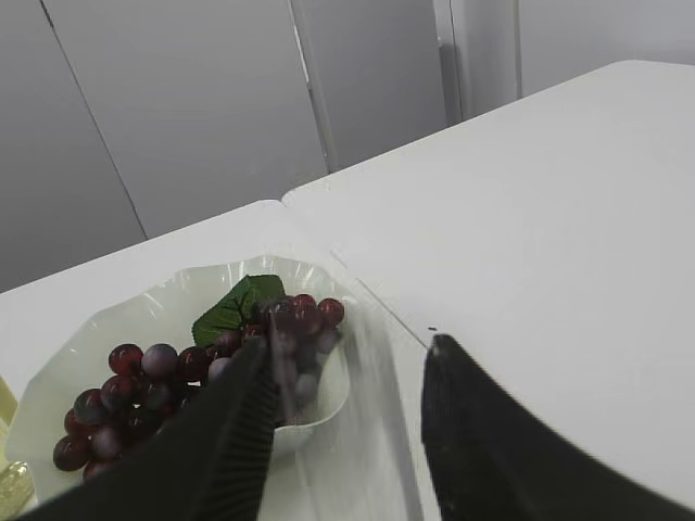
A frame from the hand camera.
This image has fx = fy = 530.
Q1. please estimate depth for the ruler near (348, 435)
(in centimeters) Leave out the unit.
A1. 32.6

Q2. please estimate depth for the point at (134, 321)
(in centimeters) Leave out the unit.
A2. 41.1

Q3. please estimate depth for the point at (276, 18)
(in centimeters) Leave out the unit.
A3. 104.3

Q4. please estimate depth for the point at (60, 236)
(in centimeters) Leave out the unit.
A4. 108.1

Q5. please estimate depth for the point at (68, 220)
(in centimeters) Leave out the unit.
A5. 107.5

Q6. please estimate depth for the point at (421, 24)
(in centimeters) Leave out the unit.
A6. 122.9

